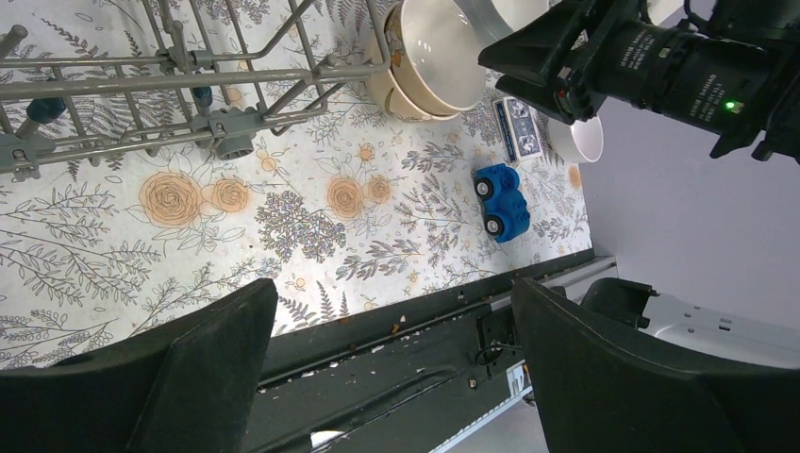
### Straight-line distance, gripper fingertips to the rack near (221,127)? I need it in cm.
Close to 15.1 cm.

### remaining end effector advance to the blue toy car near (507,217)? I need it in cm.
Something like 24.9 cm.

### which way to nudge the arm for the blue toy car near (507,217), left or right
Looks like right.

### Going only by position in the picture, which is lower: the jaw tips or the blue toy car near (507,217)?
The jaw tips are lower in the picture.

